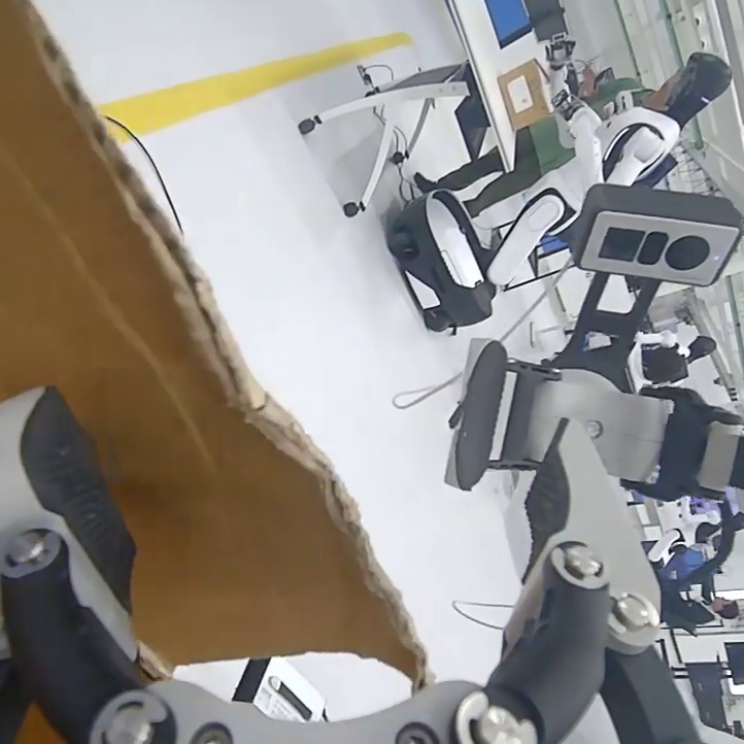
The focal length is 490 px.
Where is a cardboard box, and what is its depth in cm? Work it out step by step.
Pixel: (522, 85)
Opposite edges: (517, 67), (535, 122)
Span in the image = √((535 - 517)² + (122 - 67)²) = 58 px
True span ≈ 23.0 cm
Depth = focal length × true span / span in the image = 490 × 23.0 / 58 = 194.3 cm
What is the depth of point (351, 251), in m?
2.259
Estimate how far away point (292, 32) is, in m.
2.355
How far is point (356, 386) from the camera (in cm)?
202.1
